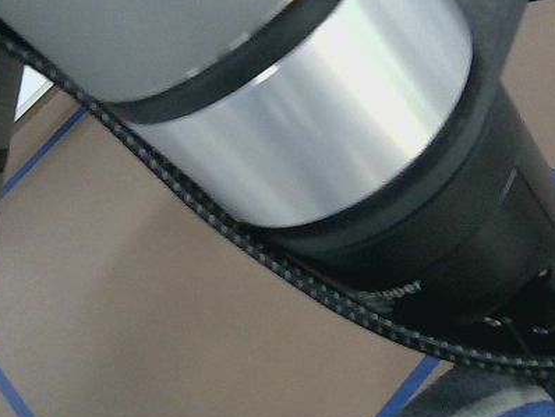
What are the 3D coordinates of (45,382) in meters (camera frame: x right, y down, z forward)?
(-0.187, 0.140, 0.536)

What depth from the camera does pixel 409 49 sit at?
0.374ft

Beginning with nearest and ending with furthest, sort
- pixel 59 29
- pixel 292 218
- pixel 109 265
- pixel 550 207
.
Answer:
pixel 59 29 → pixel 292 218 → pixel 550 207 → pixel 109 265

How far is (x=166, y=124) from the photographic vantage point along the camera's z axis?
11.5 cm

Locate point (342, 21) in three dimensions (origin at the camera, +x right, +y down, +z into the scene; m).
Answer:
(0.011, -0.031, 0.106)

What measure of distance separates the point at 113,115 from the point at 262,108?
32 mm

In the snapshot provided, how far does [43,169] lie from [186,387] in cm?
26.3

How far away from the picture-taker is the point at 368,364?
0.460 metres

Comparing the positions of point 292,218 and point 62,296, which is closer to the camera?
point 292,218

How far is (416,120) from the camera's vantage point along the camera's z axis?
0.119 meters

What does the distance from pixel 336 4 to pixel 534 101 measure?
17.16 inches

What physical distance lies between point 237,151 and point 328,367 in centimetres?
37.5

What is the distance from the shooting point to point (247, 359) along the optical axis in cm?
49.0

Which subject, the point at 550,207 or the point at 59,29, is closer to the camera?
the point at 59,29

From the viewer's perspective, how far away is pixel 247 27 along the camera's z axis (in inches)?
4.02

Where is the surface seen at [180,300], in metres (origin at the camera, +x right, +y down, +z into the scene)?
(-0.078, 0.073, 0.525)

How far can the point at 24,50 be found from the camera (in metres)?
0.130

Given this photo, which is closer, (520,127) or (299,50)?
(299,50)

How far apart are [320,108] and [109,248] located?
0.481 m

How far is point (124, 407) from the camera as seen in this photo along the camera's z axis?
19.94 inches

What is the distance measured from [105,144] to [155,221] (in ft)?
0.342

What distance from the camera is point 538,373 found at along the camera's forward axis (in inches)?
6.49

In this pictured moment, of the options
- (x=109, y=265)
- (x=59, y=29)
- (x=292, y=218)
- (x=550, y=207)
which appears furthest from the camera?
(x=109, y=265)
